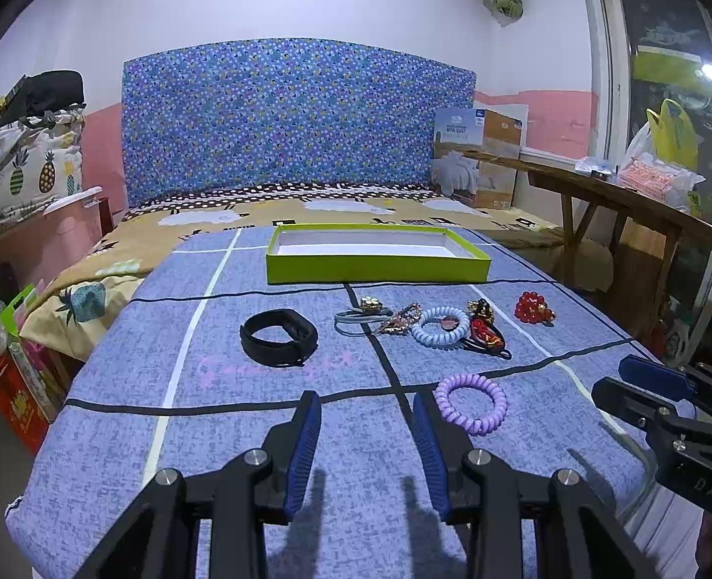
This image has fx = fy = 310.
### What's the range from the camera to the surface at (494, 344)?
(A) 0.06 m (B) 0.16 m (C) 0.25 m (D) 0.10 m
(C)

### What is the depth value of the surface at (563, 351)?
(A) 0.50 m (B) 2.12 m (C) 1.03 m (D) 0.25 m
(D)

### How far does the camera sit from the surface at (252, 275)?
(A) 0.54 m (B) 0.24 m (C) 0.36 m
(C)

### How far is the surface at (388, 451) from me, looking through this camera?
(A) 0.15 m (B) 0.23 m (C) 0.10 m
(A)

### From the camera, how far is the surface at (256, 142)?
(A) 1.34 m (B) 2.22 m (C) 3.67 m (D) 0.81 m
(A)

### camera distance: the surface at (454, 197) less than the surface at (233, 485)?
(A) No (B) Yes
(A)

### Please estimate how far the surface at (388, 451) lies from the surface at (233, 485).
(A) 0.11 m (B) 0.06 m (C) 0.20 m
(A)

